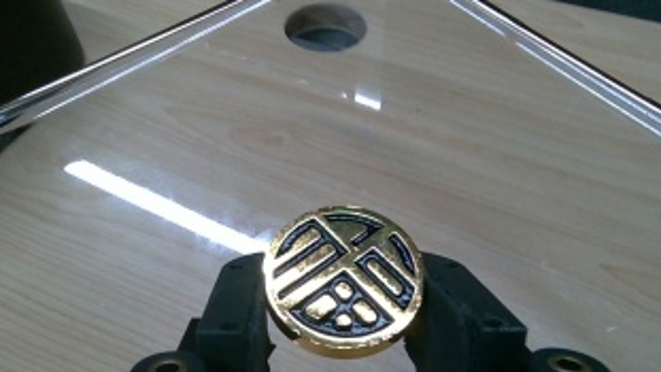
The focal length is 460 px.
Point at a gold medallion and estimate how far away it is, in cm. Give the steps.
Location: (341, 264)
Endpoints: (266, 281), (421, 281)
Span in pixels = 421 - 266 = 155 px
Actual span ≈ 3.0 cm
Distance from the camera = focal length × actual span / span in pixels = 460 × 3.0 / 155 = 8.9 cm
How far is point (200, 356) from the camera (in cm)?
7.1
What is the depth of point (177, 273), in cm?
19.4
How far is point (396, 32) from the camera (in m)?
0.276
